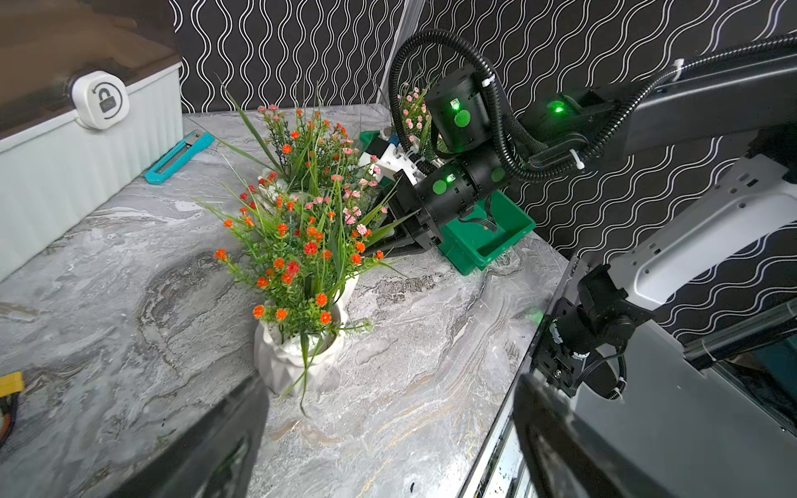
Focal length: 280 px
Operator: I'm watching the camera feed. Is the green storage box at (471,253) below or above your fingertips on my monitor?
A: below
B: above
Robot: B
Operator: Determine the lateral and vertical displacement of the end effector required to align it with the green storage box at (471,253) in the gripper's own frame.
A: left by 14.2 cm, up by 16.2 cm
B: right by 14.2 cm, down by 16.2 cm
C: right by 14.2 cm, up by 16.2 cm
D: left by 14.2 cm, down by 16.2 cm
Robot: B
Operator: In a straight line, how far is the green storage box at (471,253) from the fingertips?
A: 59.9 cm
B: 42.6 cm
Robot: B
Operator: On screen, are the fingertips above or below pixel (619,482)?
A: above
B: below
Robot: A
